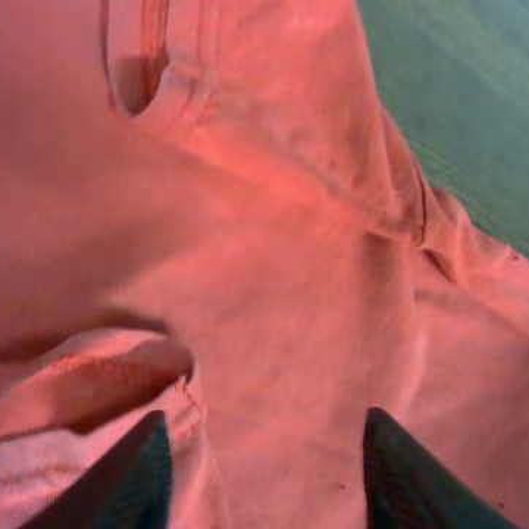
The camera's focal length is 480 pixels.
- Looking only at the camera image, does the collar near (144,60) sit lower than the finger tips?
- no
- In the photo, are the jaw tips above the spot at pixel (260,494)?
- yes
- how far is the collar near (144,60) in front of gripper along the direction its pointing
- 8.9 cm
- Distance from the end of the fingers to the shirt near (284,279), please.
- 7.4 cm
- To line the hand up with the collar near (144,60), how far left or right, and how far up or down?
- left 3.8 cm; up 6.4 cm
